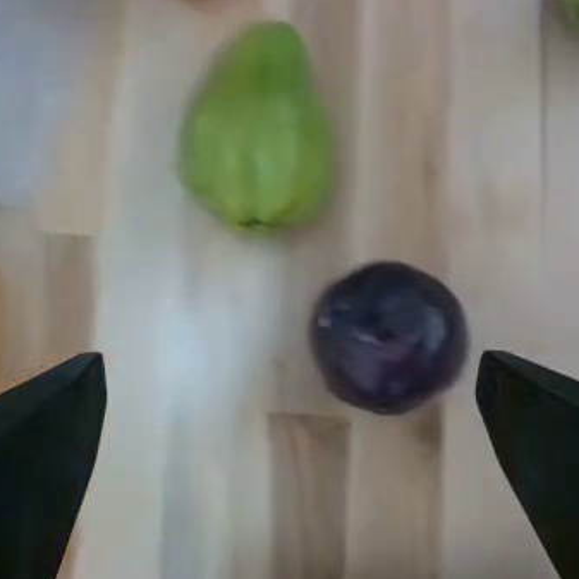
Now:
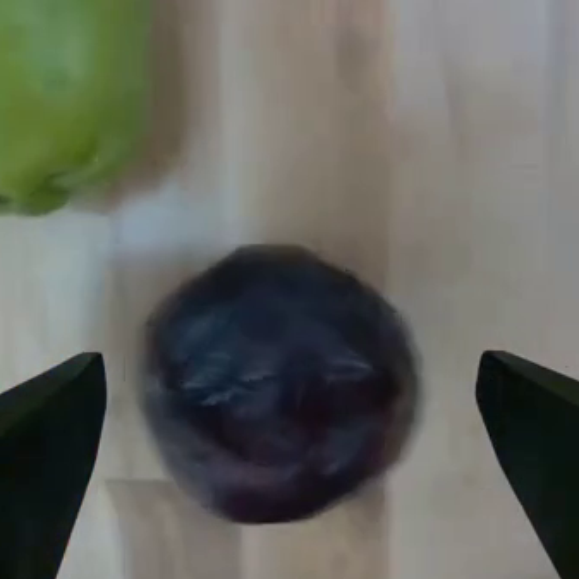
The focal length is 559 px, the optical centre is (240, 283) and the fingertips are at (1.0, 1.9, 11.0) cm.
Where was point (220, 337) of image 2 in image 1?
[355, 302]
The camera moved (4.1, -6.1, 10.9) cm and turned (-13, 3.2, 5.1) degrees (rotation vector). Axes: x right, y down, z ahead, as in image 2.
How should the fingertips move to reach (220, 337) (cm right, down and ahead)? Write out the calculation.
Match in image 1: (355, 302)
Lens distortion: small
Without the rotation = (355, 302) rotated by (13, -3.2, -5.1) degrees = (320, 165)
Parallax in y = 165 − 337 = -172 px
Pixels from centre = 165 − 283 = -118 px
Depth = (focal length × move down − pixels from centre × move ahead) / parallax = (559 × (-6.1) − (-118) × 10.9) / (-172) = (-3409.9 − (-1286.2)) / (-172) = -2123.7 / (-172) = 12.3 cm
Right of the camera = (x − centre x) × depth / focal length = (220 − 240) × 12.3 / 559 = -0.4 cm
Down from the camera = (y − centre y) × depth / focal length = (337 − 283) × 12.3 / 559 = 1.2 cm
From the fingertips = (right, down, depth) − fingertips = (-0.4, 1.2, 12.3) − (1.0, 1.9, 11.0) = (-1.4, -0.7, 1.3) cm
Between the fingers? no
